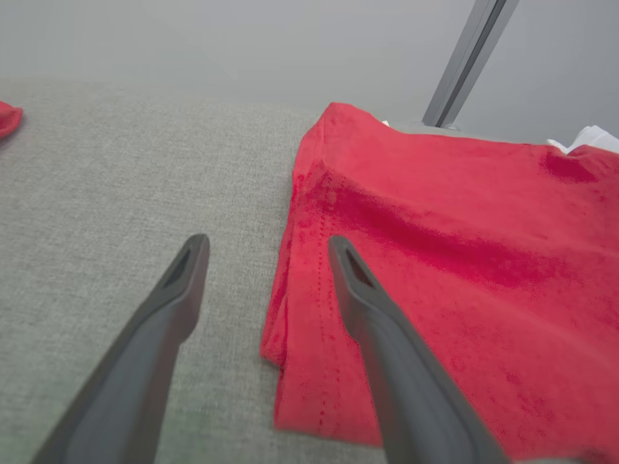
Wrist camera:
Input: Depth ordering question: the surface at (83, 368) in front of the garment @ (479, 258) relative to the camera?
Output: yep
Input: Tell me if the surface at (607, 24) is farther away than the surface at (33, 115).
Output: yep
Input: Depth to the surface at (60, 95), please. Round it. Tell me briefly.
Output: Somewhere near 24 cm.
Input: So how far away from us is the surface at (227, 378) in this picture? Round it. Tell me briefly.
Output: Estimated at 11 cm.
Input: Can you tell how far the surface at (171, 140) is from the camera? Round it. Tell me briefly.
Output: Close to 21 cm.
Input: What depth does the camera see the surface at (117, 185) at? Round it. Tell me briefly.
Output: Somewhere near 16 cm.
Input: Find the distance between the surface at (171, 140) and the garment @ (479, 258). Round it. Tell me briefly.
Output: About 20 cm.
Input: How far does the surface at (117, 185) sit from the surface at (227, 378)? Round it. Tell me briefly.
Output: Looks like 12 cm.
